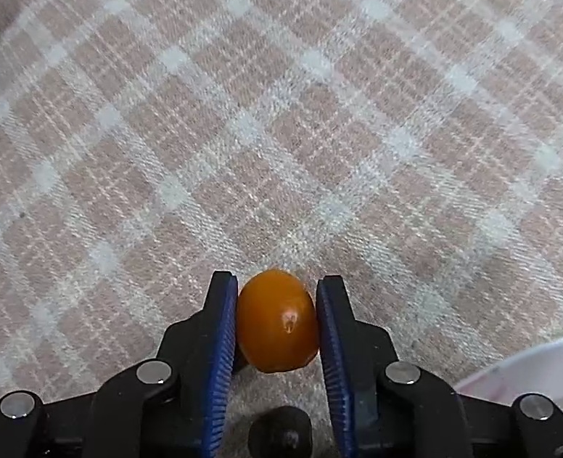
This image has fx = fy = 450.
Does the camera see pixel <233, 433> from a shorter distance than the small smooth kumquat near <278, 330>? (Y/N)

N

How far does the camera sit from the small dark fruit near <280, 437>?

~0.138 m

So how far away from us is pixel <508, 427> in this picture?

~0.073 m

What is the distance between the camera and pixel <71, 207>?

~0.178 m

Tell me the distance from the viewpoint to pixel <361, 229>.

~0.164 m

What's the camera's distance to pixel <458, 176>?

~0.163 m

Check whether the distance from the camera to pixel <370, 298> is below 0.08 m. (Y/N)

N

